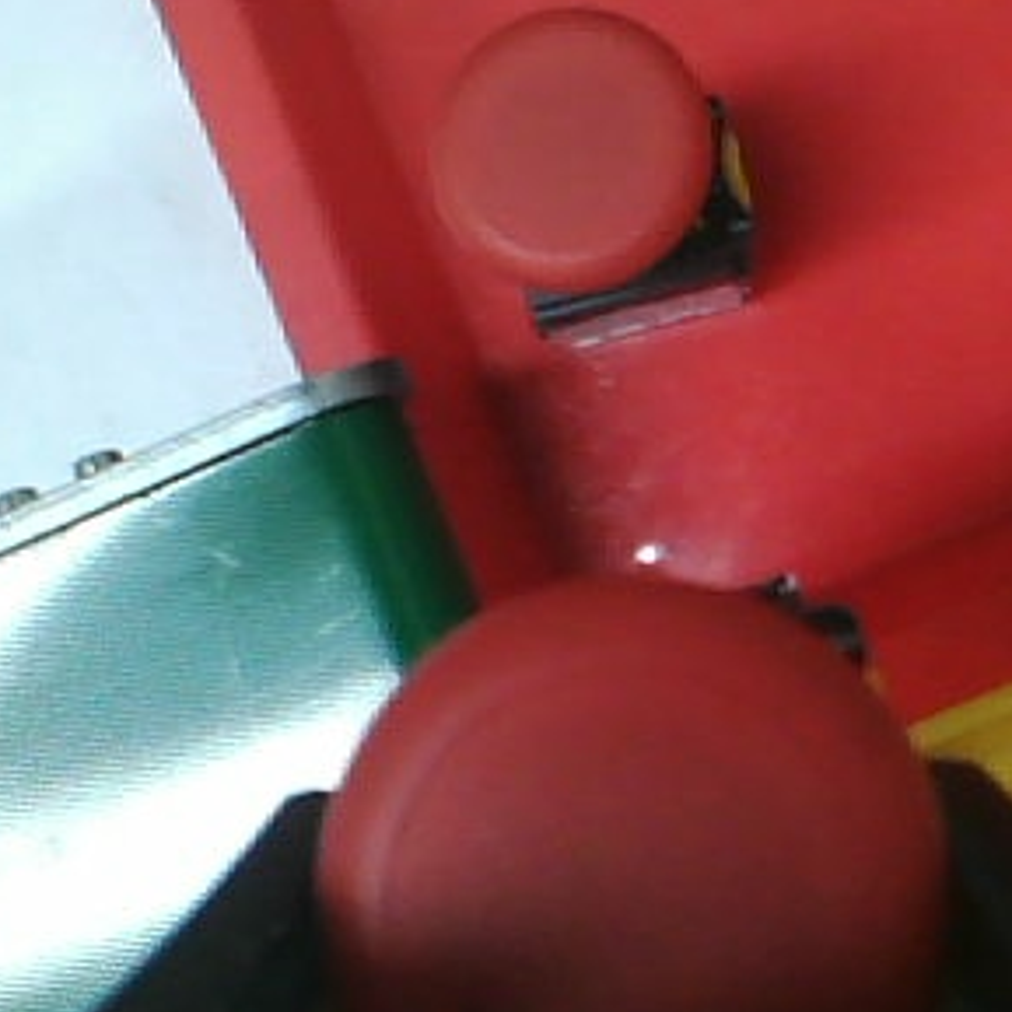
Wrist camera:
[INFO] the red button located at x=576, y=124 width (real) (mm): 35
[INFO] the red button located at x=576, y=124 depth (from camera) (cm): 21.9
